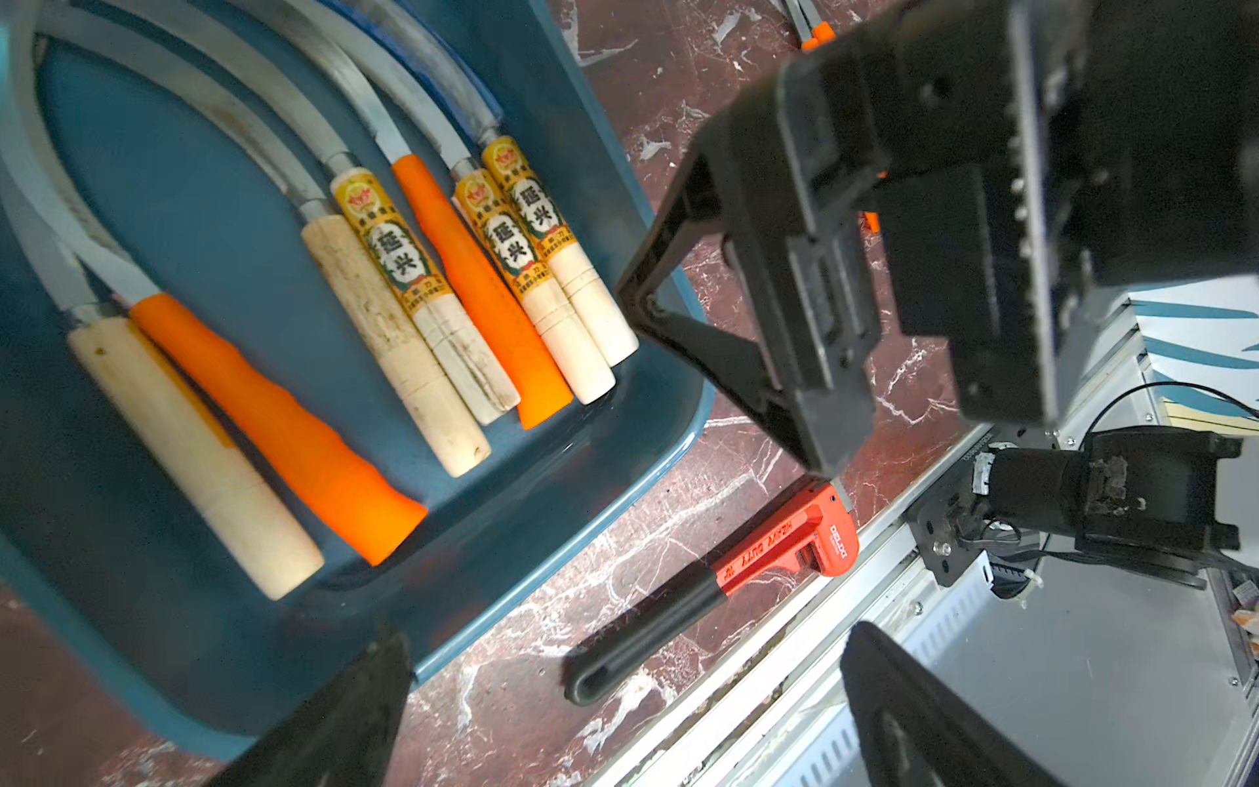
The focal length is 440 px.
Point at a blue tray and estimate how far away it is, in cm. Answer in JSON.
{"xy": [212, 660], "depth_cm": 16.1}
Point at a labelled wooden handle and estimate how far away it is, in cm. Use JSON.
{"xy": [146, 389], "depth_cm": 17.8}
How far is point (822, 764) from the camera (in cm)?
31.8
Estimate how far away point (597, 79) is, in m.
0.28
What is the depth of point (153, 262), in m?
0.20
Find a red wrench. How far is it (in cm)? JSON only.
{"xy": [806, 536], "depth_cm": 29.8}
